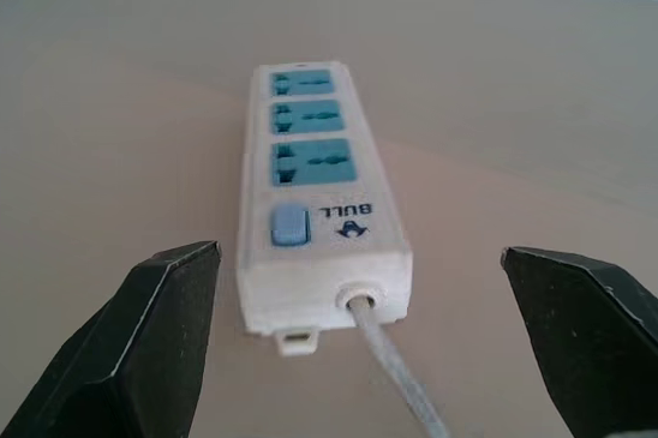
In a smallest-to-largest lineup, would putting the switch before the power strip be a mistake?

no

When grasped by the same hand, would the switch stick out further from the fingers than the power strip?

no

